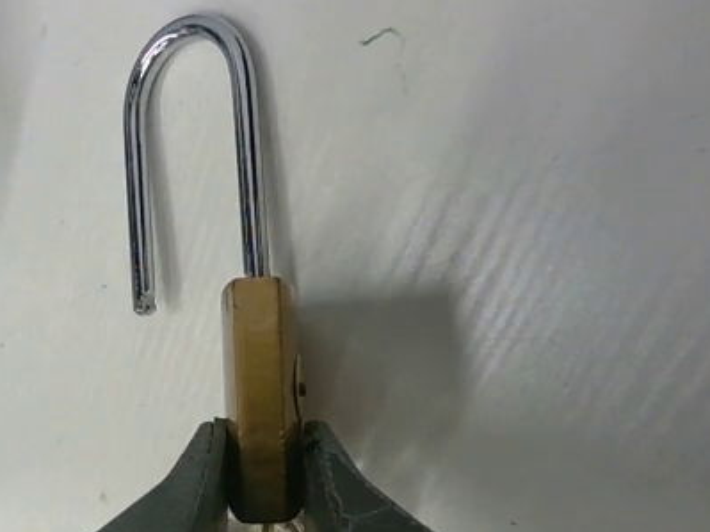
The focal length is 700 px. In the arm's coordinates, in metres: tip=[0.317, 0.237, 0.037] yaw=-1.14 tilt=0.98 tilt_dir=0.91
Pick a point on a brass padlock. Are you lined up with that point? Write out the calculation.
Brass padlock: at (260, 326)
Spot straight below the gripper: (336, 417)
Gap right in the picture ≈ 0.010 m (measured parallel to the ground, though from here the point appears left of the landing spot)
Gap up in the picture ≈ 0.023 m
Picture right, in the arm's axes = (cos(yaw), sin(yaw)) = (cos(-1.14), sin(-1.14)) = (0.418, -0.909)
Picture up, in the arm's axes = (-sin(yaw), cos(yaw)) = (0.909, 0.418)
Move = gap right · picture right + gap up · picture up = 0.010 · (0.418, -0.909) + 0.023 · (0.909, 0.418) = (0.025, 0.001) m
Target = tip + move = (0.317, 0.237) + (0.025, 0.001) = (0.342, 0.238) m
Length of the move = √(0.025² + 0.001²) = 0.025 m
Lined up (within 0.02 m)? 0.025 ≥ 0.02, so no
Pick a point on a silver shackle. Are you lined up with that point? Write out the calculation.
Silver shackle: at (184, 29)
Spot straight below the gripper: (336, 417)
Gap right in the picture ≈ -0.047 m
Gap up in the picture ≈ 0.104 m
Picture right, in the arm's axes = (cos(yaw), sin(yaw)) = (cos(-1.14), sin(-1.14)) = (0.418, -0.909)
Picture up, in the arm's axes = (-sin(yaw), cos(yaw)) = (0.909, 0.418)
Move = gap right · picture right + gap up · picture up = -0.047 · (0.418, -0.909) + 0.104 · (0.909, 0.418) = (0.075, 0.086) m
Target = tip + move = (0.317, 0.237) + (0.075, 0.086) = (0.392, 0.323) m
Length of the move = √(0.075² + 0.086²) = 0.114 m
Lined up (within 0.02 m)? 0.114 ≥ 0.02, so no
